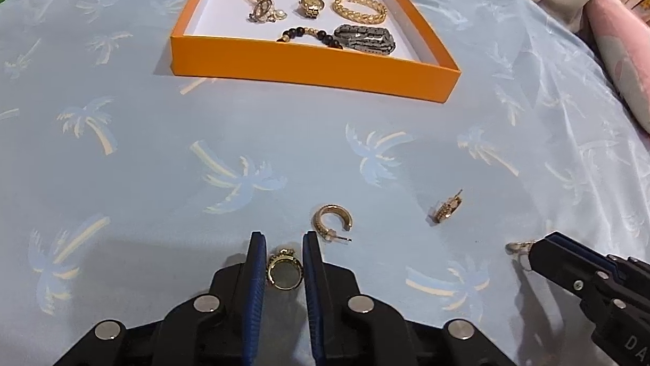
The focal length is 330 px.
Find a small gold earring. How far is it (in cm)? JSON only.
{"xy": [284, 272], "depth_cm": 13.1}
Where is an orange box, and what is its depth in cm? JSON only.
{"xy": [315, 71], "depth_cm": 21.2}
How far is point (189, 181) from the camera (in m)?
0.157
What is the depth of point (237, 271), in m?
0.092
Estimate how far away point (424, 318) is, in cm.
12.3
